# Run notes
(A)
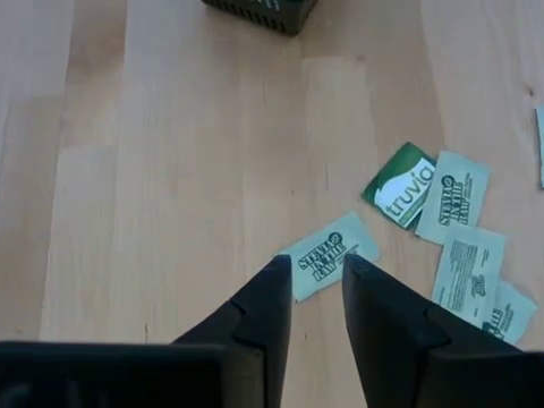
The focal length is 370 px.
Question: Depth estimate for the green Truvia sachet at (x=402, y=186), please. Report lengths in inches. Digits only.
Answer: 9.6

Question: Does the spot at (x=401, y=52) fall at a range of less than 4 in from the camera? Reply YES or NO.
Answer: NO

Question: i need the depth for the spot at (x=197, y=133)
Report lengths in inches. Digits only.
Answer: 10.7

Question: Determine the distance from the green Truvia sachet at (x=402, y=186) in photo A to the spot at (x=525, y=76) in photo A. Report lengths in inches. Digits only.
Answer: 4.8

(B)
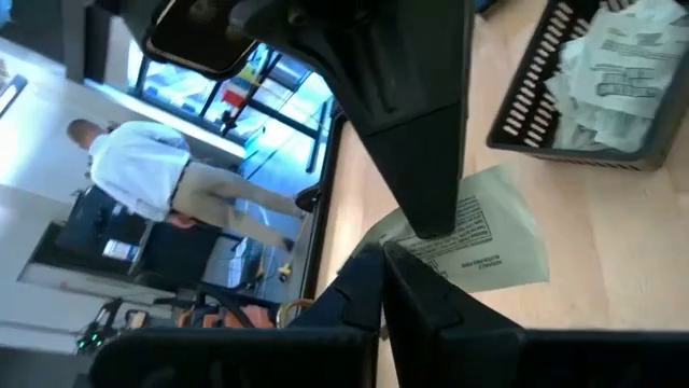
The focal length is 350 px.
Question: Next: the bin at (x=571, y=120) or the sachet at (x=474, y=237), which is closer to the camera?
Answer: sachet

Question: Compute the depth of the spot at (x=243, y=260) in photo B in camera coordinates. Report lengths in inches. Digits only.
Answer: 138.5

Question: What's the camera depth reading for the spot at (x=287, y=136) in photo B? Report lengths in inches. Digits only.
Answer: 163.0

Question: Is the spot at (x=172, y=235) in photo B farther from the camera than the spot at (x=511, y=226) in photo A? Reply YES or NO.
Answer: YES

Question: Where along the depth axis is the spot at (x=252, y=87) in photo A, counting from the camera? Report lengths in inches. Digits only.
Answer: 10.9

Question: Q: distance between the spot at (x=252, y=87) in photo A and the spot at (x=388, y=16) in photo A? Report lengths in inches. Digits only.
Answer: 4.7

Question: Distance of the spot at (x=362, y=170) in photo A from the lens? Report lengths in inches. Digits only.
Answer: 9.9

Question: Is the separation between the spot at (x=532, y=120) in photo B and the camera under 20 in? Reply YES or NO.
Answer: YES

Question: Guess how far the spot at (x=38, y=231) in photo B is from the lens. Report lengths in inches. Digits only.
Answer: 120.3

